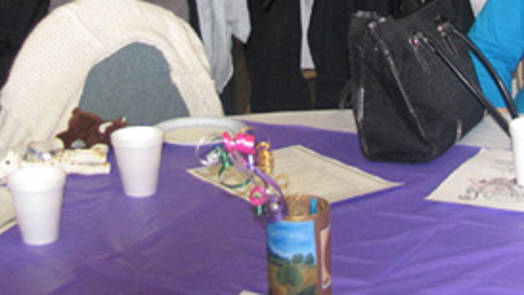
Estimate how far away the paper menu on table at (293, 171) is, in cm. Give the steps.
Endpoints: (188, 173), (400, 183)
Actual size: about 32.3 cm
Size in the image = sqrt((400 - 188)^2 + (183 - 173)^2) = 212 px
Focal length: about 1100 px
Depth = focal length * actual size / size in the image = 1100 * 32.3 / 212 = 167.6 cm
